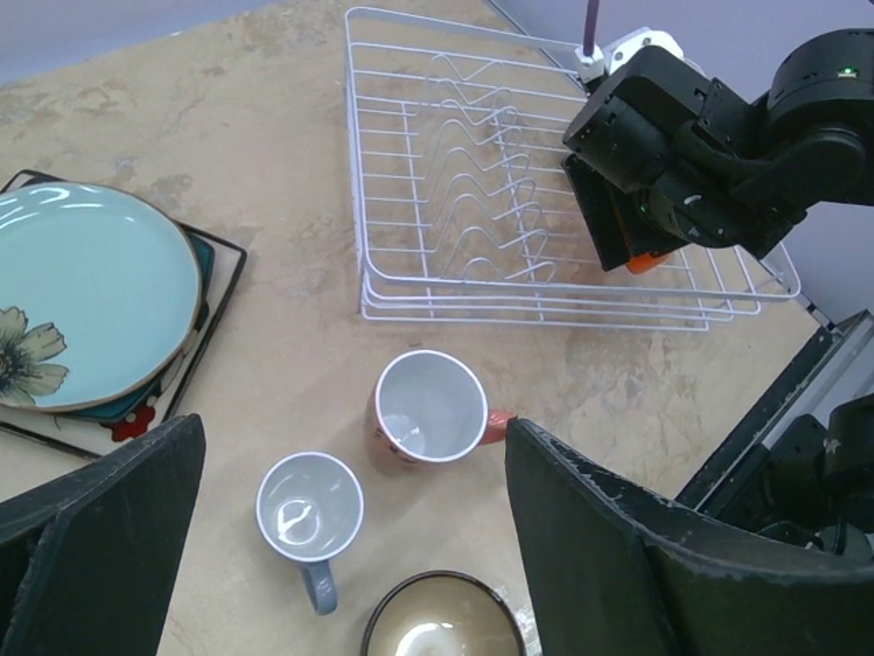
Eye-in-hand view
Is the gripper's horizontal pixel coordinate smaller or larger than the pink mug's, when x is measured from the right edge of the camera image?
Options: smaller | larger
larger
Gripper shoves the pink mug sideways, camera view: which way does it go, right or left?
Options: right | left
right
